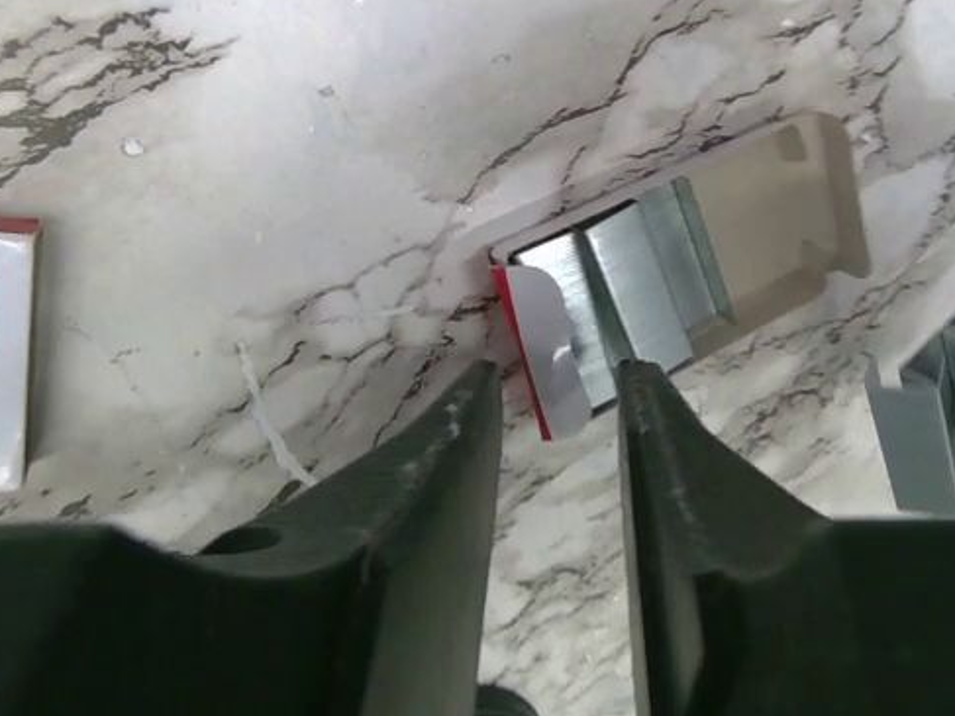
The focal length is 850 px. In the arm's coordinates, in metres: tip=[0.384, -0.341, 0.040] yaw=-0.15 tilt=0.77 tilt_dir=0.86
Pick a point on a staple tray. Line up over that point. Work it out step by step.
Staple tray: pixel (757, 234)
Spot straight below the gripper: (540, 361)
Error right in the picture ≈ 0.051 m
Error up in the picture ≈ 0.019 m
Picture right, in the arm's axes = (cos(yaw), sin(yaw)) = (cos(-0.15), sin(-0.15)) = (0.989, -0.149)
Picture up, in the arm's axes = (-sin(yaw), cos(yaw)) = (0.149, 0.989)
Move = error right × picture right + error up × picture up = 0.051 × (0.989, -0.149) + 0.019 × (0.149, 0.989) = (0.053, 0.011) m
Target = tip + move = (0.384, -0.341) + (0.053, 0.011) = (0.437, -0.330) m
Length of the move = √(0.053² + 0.011²) = 0.054 m
Lined up already (within 0.02 m)? 0.054 ≥ 0.02, so no
